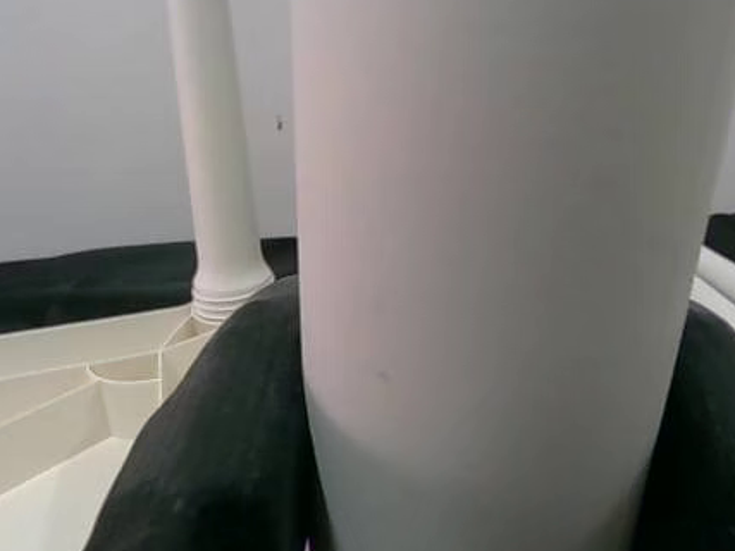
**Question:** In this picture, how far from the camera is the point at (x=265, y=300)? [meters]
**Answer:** 0.076m.

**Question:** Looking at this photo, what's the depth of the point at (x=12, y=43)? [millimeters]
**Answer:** 559mm.

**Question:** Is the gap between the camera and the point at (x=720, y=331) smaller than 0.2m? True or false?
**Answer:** True.

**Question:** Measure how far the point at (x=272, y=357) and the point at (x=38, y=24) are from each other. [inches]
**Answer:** 23.1in.

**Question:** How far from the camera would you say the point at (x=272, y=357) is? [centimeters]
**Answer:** 6.7cm.

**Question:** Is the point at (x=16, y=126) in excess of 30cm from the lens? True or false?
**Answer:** True.

